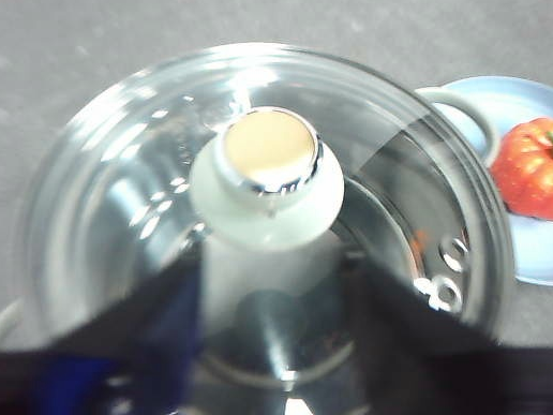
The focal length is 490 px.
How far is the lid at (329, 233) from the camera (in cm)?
25.4
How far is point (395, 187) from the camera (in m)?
0.294
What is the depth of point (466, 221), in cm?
26.3
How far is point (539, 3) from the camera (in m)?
0.556
